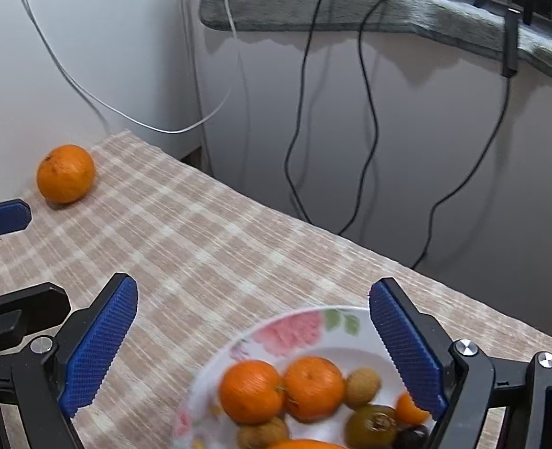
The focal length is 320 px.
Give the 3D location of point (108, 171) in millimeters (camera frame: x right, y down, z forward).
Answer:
(-202, -60, 348)

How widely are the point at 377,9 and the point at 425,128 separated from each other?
5.80 inches

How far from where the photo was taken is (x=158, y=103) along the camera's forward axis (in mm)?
466

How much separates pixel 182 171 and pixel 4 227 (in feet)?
0.734

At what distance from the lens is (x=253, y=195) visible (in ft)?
1.998

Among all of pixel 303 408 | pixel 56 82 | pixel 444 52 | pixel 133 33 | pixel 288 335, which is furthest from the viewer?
pixel 133 33

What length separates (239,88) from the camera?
0.461 m

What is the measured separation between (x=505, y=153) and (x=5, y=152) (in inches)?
23.20

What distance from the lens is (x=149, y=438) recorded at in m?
0.165

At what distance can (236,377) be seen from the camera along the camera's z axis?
15.3cm

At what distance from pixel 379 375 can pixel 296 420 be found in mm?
60

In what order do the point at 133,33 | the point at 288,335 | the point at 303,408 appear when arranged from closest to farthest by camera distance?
1. the point at 303,408
2. the point at 288,335
3. the point at 133,33

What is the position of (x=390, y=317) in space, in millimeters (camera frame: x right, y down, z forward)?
(38, 31, 99)

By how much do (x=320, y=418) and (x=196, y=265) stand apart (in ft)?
0.507

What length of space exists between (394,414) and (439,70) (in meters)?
0.319

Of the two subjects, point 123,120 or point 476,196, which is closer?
point 476,196

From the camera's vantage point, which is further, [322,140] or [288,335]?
[322,140]

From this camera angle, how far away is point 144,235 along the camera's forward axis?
0.923ft

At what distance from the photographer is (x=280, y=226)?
29.4cm

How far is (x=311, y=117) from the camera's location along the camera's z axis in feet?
1.400

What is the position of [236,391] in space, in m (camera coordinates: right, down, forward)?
(-0.019, 0.086, 0.148)

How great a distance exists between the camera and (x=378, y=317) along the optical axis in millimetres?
108
